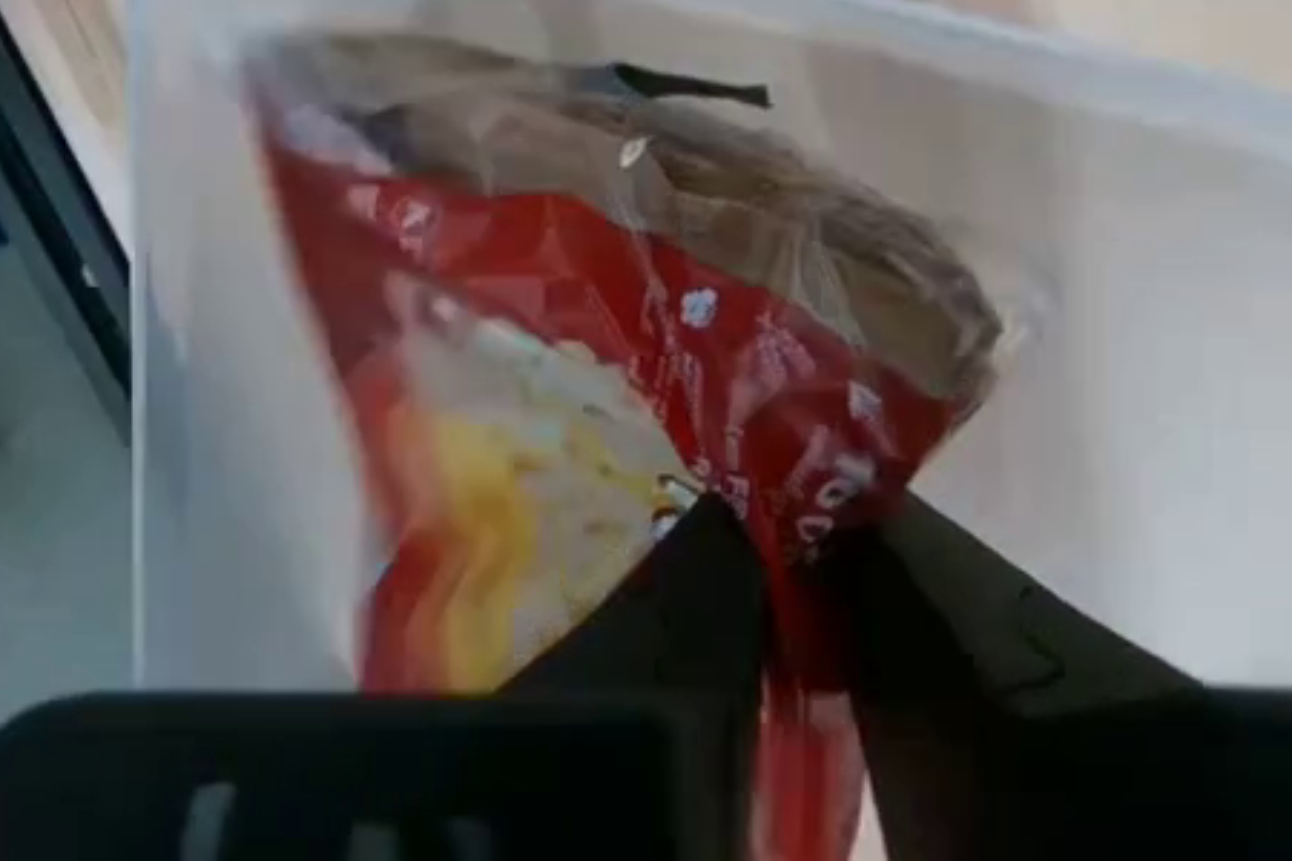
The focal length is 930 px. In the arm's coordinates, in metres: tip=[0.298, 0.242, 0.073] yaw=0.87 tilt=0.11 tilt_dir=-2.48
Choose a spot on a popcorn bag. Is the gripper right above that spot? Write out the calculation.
Popcorn bag: pixel (644, 320)
Going straight down, the gripper lands at: (791, 505)
Error right in the picture ≈ -0.016 m
Error up in the picture ≈ 0.024 m
Picture right, in the arm's axes = (cos(yaw), sin(yaw)) = (cos(0.87), sin(0.87)) = (0.645, 0.764)
Picture up, in the arm's axes = (-sin(yaw), cos(yaw)) = (-0.764, 0.645)
Move = error right × picture right + error up × picture up = -0.016 × (0.645, 0.764) + 0.024 × (-0.764, 0.645) = (-0.029, 0.003) m
Target = tip + move = (0.298, 0.242) + (-0.029, 0.003) = (0.269, 0.245) m
Length of the move = √((-0.029)² + 0.003²) = 0.029 m
Lined up (within 0.02 m)? 0.029 ≥ 0.02, so no
